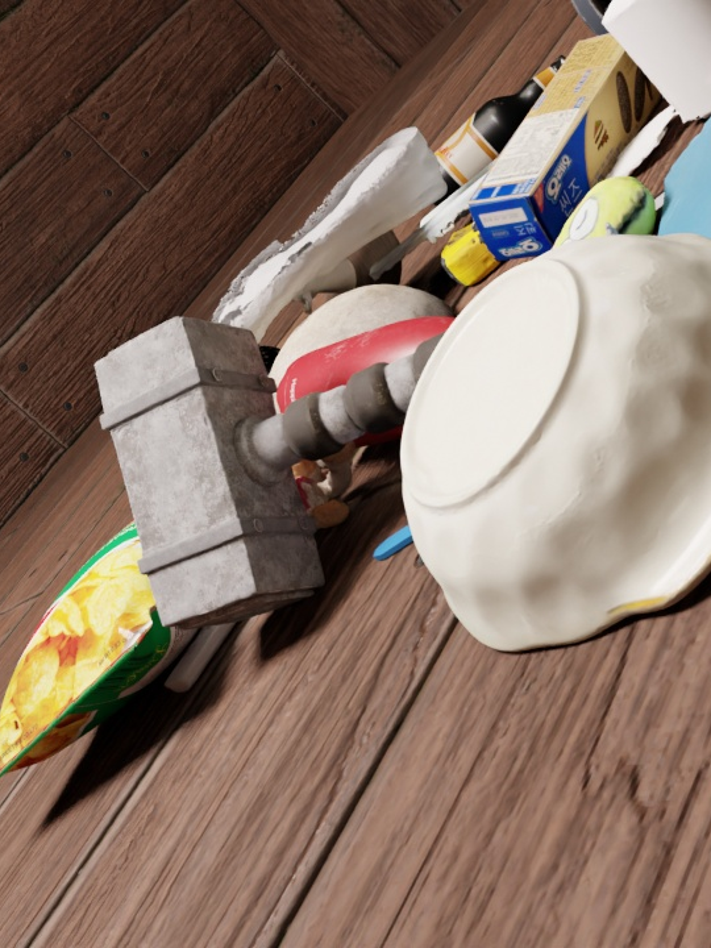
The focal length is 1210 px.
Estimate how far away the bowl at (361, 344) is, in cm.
95.4
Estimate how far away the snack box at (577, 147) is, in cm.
88.4
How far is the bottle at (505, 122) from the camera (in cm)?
118.6
